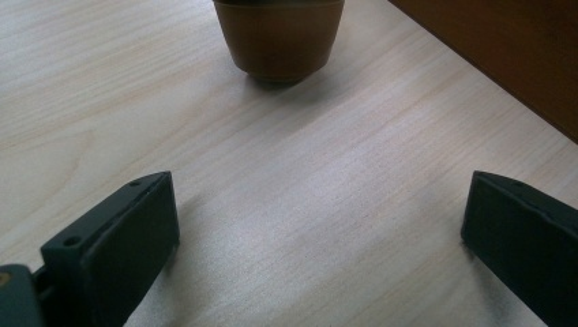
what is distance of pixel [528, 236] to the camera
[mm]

65 mm

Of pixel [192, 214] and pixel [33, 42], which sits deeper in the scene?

pixel [33, 42]

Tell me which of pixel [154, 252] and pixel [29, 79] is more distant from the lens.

pixel [29, 79]

